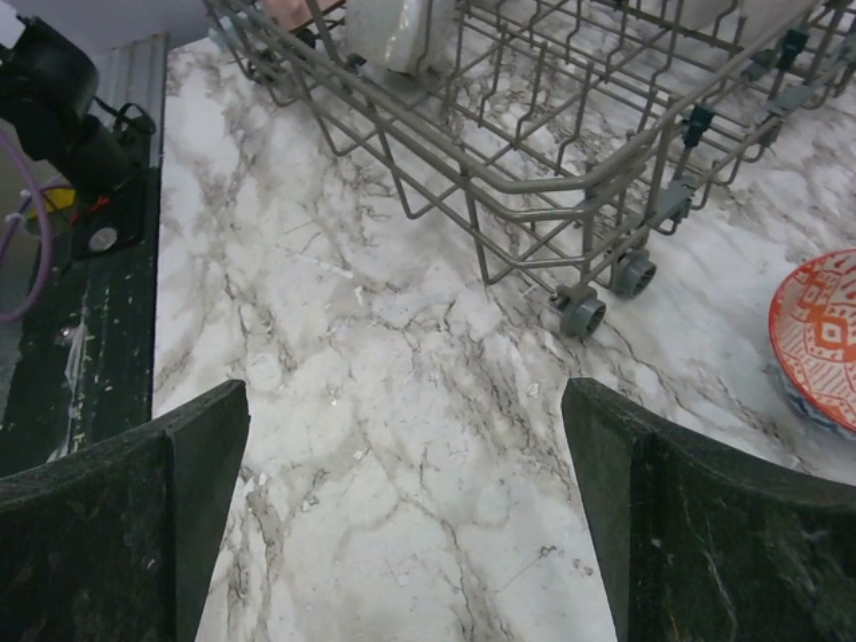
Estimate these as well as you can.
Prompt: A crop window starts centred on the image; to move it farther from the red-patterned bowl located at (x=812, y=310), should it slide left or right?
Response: left

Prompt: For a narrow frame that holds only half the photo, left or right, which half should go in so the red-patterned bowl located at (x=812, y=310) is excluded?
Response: left

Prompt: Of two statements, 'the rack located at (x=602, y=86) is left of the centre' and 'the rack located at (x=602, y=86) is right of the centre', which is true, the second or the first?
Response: the second

